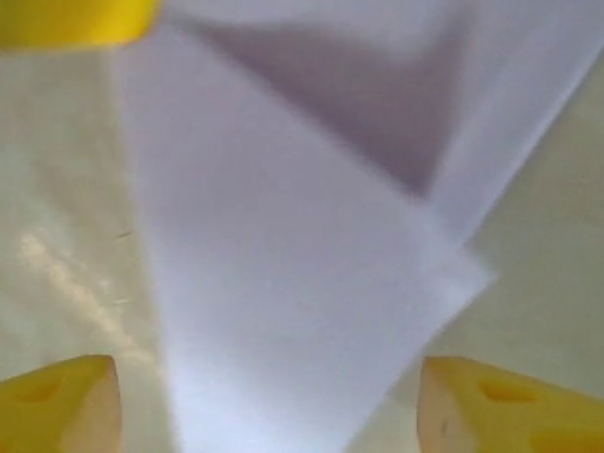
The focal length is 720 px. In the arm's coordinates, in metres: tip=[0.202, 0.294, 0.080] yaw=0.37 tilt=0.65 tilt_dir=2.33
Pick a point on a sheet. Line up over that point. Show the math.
Sheet: pixel (284, 299)
Where the gripper would land: (353, 323)
Offset right in the picture ~ -0.016 m
Offset up in the picture ~ 0.005 m
Picture right, in the arm's axes = (cos(yaw), sin(yaw)) = (cos(0.37), sin(0.37)) = (0.932, 0.362)
Picture up, in the arm's axes = (-sin(yaw), cos(yaw)) = (-0.362, 0.932)
Move = offset right * picture right + offset up * picture up = -0.016 * (0.932, 0.362) + 0.005 * (-0.362, 0.932) = (-0.017, -0.001) m
Goal = tip + move = (0.202, 0.294) + (-0.017, -0.001) = (0.185, 0.293) m
Length of the move = sqrt((-0.017)**2 + (-0.001)**2) = 0.017 m
Lined up to begin with (within 0.02 m)? 0.017 < 0.02, so yes
